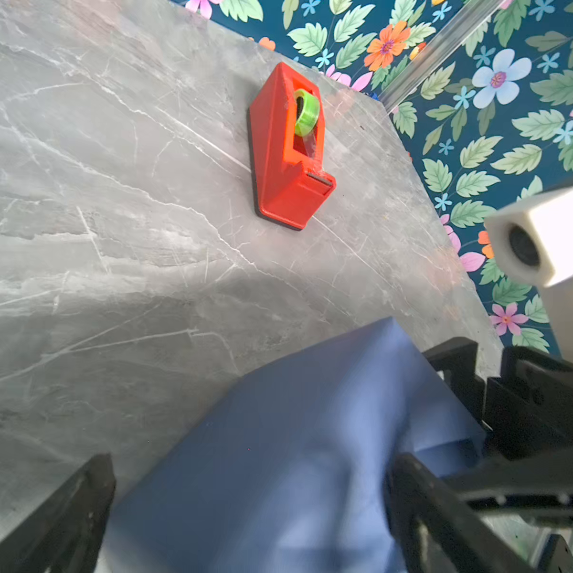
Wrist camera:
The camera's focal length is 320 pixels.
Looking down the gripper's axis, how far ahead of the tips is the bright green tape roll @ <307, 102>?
Approximately 30.7 cm
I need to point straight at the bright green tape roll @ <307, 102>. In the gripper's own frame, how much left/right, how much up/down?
Right 5.8 cm / up 10.2 cm
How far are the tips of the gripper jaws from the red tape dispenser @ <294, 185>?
Approximately 25.4 cm
